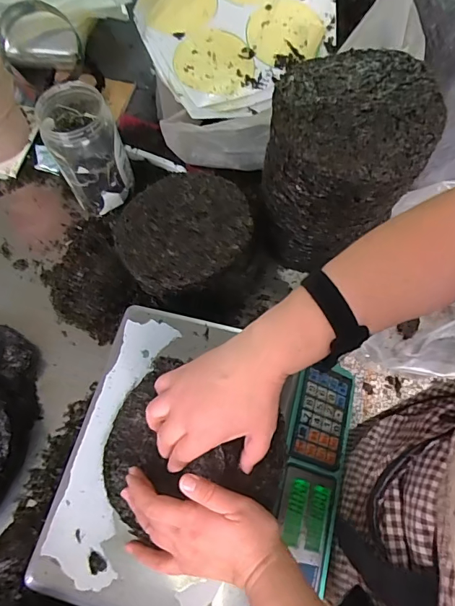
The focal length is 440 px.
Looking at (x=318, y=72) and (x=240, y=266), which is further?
(x=240, y=266)

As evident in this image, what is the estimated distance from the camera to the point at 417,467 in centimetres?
37.5

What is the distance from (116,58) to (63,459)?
102.2 cm

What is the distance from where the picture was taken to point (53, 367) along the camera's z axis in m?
0.743

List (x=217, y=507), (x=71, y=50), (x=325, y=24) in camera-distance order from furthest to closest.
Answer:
(x=71, y=50) > (x=325, y=24) > (x=217, y=507)

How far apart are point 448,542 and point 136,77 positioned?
1.177 m

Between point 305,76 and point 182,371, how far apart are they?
0.405m

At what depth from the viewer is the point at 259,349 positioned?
1.264 ft

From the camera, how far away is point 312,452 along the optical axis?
529mm

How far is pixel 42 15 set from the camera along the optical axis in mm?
998

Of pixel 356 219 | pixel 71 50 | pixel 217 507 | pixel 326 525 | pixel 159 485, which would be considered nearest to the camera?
pixel 217 507

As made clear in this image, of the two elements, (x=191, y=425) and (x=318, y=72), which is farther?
(x=318, y=72)

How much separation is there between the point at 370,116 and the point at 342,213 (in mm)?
122

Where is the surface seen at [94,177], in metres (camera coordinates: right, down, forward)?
(-0.224, -0.212, 0.740)

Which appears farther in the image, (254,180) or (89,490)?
(254,180)

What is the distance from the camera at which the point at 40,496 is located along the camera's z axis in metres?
0.656

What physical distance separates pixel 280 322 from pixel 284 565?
0.697ft

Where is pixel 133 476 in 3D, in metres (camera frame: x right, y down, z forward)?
(-0.097, 0.179, 0.451)

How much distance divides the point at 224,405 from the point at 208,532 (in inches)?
4.68

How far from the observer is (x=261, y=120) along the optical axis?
0.701 meters

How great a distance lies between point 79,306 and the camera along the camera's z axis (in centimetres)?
71.6

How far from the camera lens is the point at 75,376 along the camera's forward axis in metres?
0.734

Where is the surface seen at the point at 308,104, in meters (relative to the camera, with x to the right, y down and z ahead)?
(0.100, -0.244, 0.538)
